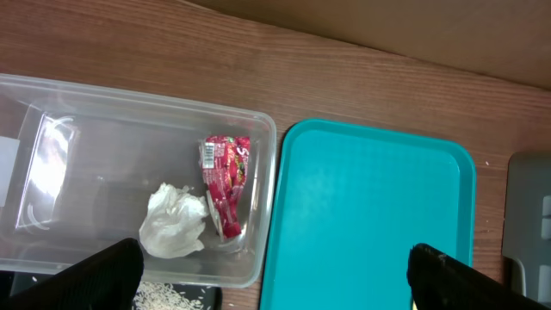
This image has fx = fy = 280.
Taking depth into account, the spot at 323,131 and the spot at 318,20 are 16.1 centimetres apart.
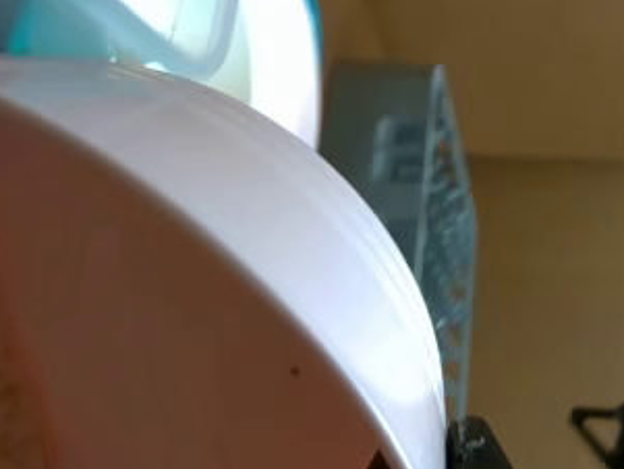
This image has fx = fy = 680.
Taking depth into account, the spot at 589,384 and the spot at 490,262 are 27.5 centimetres apart.
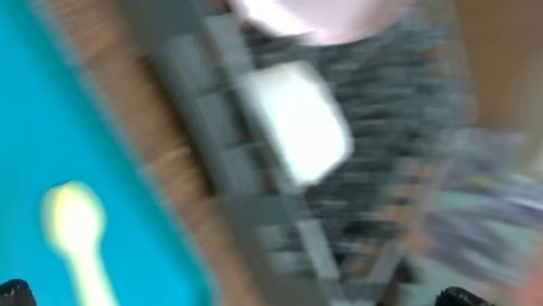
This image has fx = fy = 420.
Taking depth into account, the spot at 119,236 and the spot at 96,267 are 3.1 centimetres apart.
